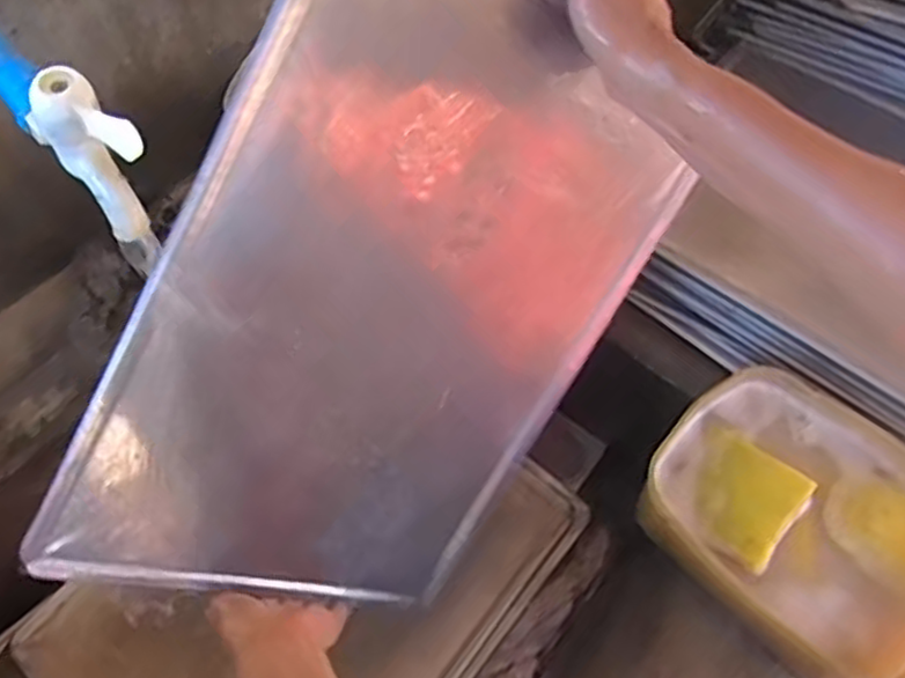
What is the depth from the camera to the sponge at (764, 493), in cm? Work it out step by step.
Edge pixels: (709, 439), (810, 506)
Real span across the line of sight ≈ 8.8 cm
Apparent span = sqrt((810 - 709)^2 + (506 - 439)^2) = 121 px
Focal length ≈ 770 px
Depth = focal length * real span / apparent span = 770 * 8.8 / 121 = 56.0 cm
